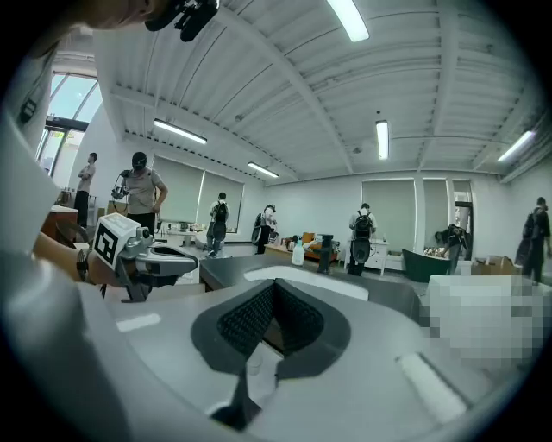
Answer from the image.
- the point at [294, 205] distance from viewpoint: 16.5 feet
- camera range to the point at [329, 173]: 13.2 feet
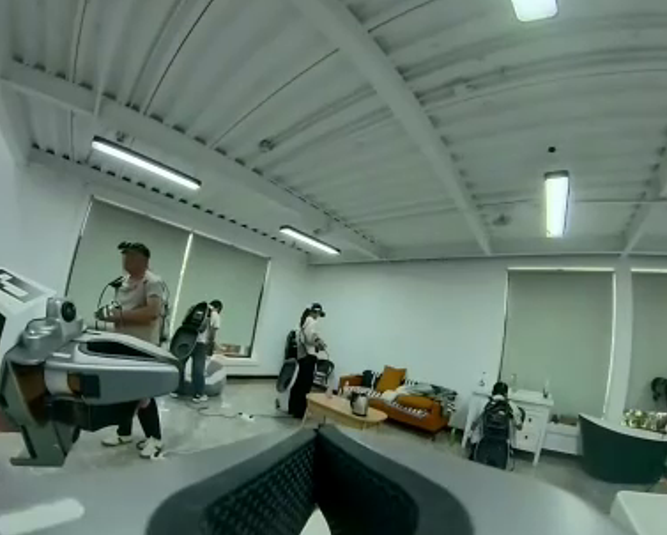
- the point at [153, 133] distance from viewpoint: 7.2 feet
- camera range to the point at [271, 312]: 18.3 feet
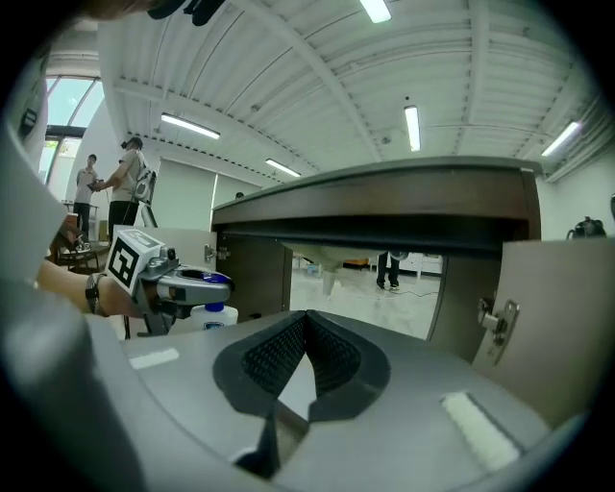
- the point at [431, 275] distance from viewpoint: 9.5 feet
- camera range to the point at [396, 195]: 0.5 feet
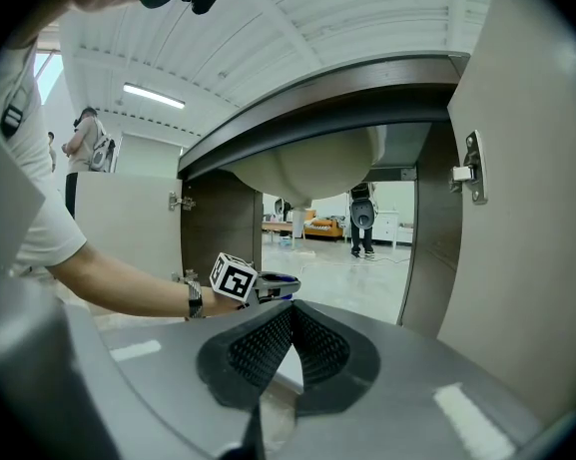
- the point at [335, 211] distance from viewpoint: 13.6 feet
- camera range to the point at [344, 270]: 5.2 feet
